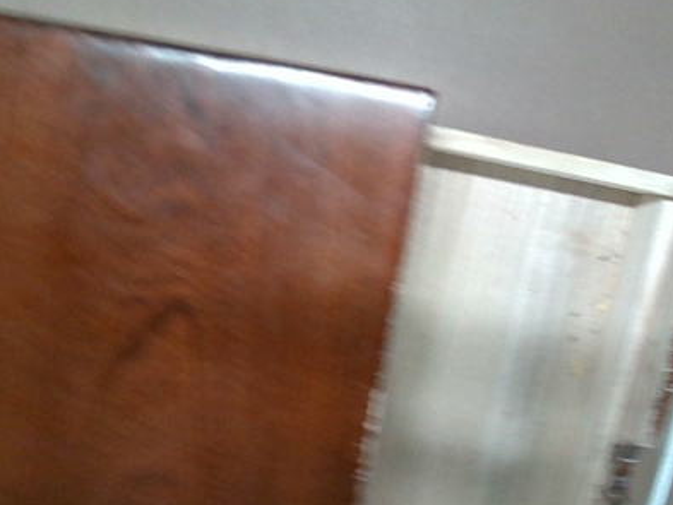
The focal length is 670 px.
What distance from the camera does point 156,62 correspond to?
1.000 feet

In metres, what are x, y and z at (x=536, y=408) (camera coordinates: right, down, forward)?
(0.125, 0.097, 0.398)

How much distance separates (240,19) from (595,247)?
0.991 feet

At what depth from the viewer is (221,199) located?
30.9 centimetres

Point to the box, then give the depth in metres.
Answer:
(125, 324), 0.320 metres

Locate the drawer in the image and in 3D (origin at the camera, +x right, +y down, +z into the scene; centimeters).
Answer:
(519,427), at (11.5, 10.9, 40.0)

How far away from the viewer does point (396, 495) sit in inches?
16.13

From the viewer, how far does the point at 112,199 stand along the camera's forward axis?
31.3 centimetres

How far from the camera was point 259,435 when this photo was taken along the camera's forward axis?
0.321 m

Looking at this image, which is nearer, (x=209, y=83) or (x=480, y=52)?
(x=209, y=83)

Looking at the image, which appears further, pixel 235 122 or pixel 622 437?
pixel 622 437

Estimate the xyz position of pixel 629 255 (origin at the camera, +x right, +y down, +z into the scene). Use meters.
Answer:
(0.171, 0.002, 0.376)

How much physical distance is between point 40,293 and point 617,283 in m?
0.312

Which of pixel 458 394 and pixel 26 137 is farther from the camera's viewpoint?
pixel 458 394

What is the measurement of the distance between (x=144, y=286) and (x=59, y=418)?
0.081 meters

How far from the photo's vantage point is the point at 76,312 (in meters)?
0.322

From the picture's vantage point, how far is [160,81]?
305 millimetres

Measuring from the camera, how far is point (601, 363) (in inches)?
14.96

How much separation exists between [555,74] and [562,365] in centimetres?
22.1
